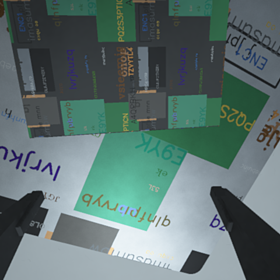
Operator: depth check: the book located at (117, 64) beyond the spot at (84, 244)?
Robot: No.
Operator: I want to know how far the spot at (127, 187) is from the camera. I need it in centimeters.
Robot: Depth: 24.5 centimeters.
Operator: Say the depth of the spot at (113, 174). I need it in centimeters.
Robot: About 23.8 centimeters from the camera.
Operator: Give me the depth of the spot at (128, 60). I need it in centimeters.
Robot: The depth is 17.7 centimeters.
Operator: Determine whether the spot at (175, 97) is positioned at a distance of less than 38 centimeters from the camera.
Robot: Yes.
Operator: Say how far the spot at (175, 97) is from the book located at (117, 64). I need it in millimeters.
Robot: Straight line: 62 millimeters.
